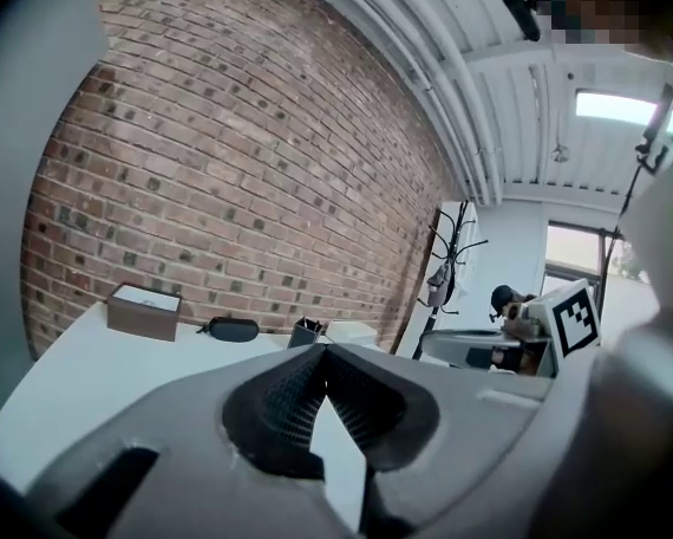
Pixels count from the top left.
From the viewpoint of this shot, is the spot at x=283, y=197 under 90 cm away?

yes

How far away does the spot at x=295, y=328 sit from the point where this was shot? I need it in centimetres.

60.0 cm or so.

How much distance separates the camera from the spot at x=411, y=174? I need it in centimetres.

Roughly 110.5 cm.

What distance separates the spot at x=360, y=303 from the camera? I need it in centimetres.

I'd say 104.8 cm.

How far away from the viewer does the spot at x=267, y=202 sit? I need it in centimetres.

Approximately 57.6 cm.

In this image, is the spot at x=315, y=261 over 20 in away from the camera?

yes

